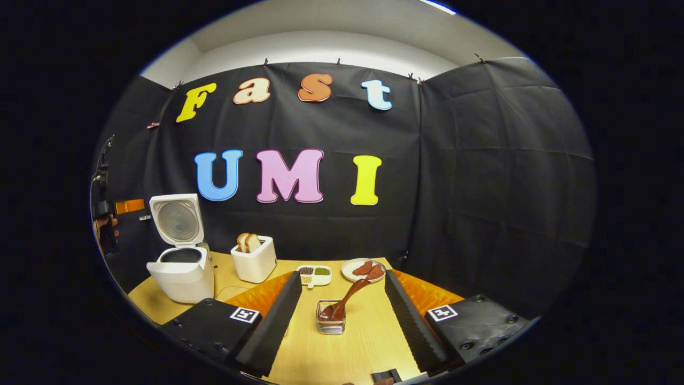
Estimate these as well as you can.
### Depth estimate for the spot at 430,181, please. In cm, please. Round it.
Approx. 90 cm

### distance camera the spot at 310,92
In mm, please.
Approx. 827 mm

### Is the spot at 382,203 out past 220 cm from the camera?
No

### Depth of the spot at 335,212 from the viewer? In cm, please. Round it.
Approx. 91 cm

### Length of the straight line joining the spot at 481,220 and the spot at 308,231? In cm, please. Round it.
Approx. 87 cm

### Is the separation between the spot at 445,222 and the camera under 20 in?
No

